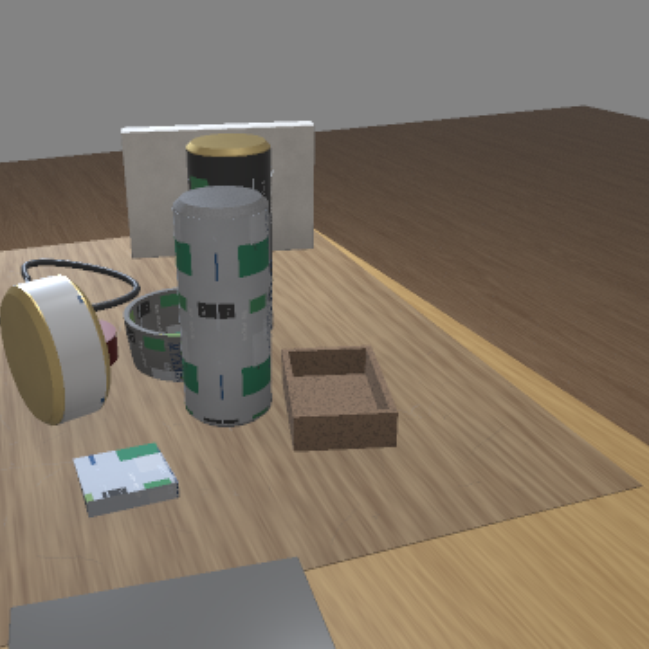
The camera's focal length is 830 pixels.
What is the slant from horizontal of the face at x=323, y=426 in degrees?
90°

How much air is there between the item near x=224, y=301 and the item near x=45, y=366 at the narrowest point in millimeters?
42 mm

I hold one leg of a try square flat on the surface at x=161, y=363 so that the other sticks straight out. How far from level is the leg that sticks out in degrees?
8°

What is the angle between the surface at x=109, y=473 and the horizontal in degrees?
10°

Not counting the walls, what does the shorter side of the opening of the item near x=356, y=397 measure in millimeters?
50 mm

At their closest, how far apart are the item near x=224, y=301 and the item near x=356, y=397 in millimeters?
9 mm

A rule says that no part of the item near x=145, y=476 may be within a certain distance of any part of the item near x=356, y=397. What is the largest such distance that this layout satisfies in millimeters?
70 mm

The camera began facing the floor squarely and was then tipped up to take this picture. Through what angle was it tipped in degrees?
66°

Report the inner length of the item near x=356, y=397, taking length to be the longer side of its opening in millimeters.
78 mm

